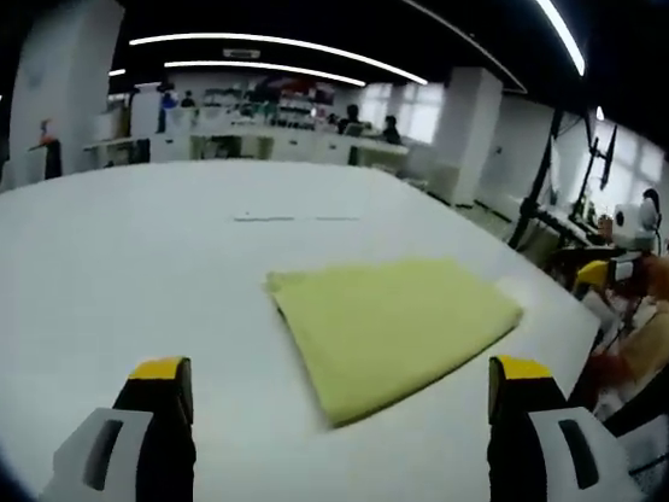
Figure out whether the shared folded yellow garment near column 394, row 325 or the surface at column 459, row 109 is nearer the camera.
the shared folded yellow garment near column 394, row 325
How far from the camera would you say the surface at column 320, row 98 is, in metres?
5.012 metres
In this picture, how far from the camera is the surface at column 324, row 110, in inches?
211.0 inches
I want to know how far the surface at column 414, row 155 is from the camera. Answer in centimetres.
236.2 centimetres
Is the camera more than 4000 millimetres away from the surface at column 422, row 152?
nope
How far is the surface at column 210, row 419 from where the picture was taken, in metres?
0.165 metres
